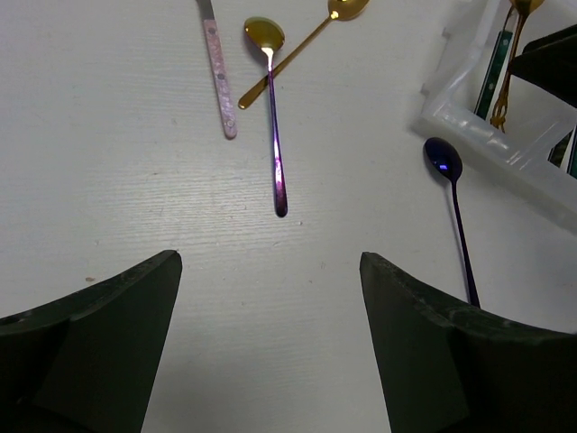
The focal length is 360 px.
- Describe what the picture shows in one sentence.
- Several colourful pieces of cutlery lie on a pale surface beside a white tray holding more utensils, with black gripper parts at the edges of the view.
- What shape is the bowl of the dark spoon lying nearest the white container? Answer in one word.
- Oval
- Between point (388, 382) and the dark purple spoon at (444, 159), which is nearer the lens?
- Point (388, 382)
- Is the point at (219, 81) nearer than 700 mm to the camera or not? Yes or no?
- Yes
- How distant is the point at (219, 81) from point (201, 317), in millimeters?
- 214 mm
